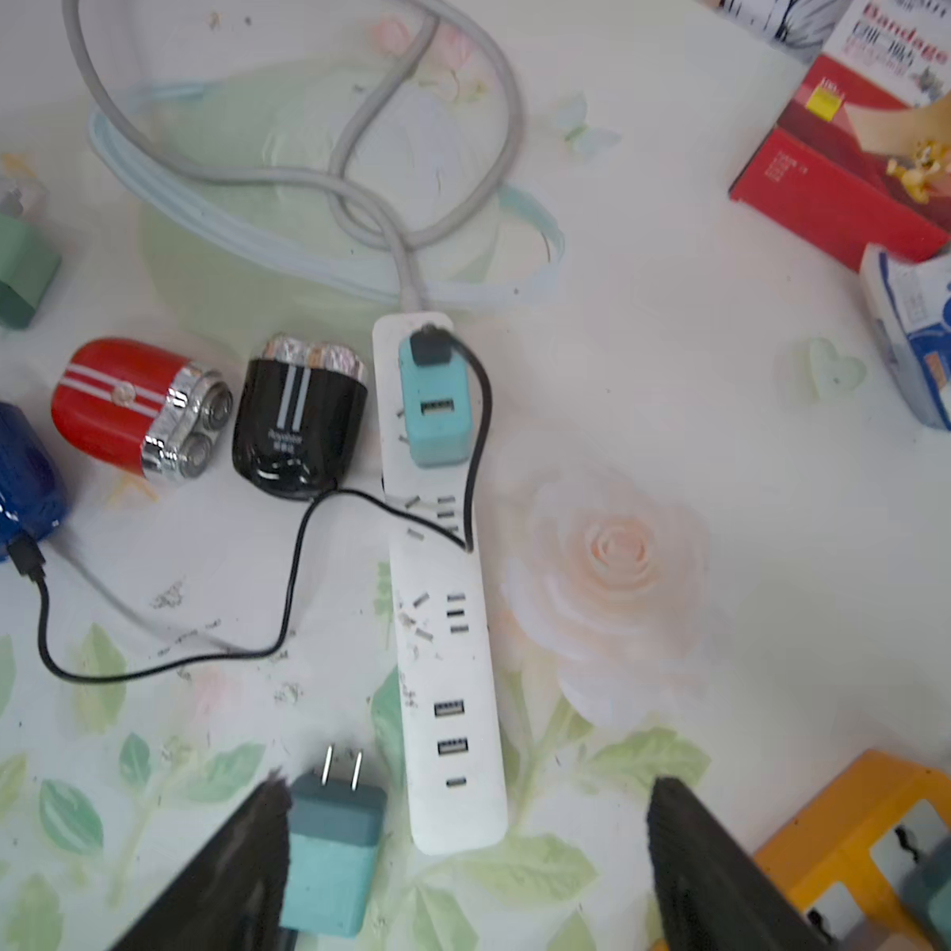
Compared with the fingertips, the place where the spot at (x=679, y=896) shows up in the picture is lower.
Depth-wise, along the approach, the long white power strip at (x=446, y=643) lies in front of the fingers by 119 mm.
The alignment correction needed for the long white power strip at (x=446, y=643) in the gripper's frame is 11 mm to the left and 69 mm down.
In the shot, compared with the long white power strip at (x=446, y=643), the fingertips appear lower.
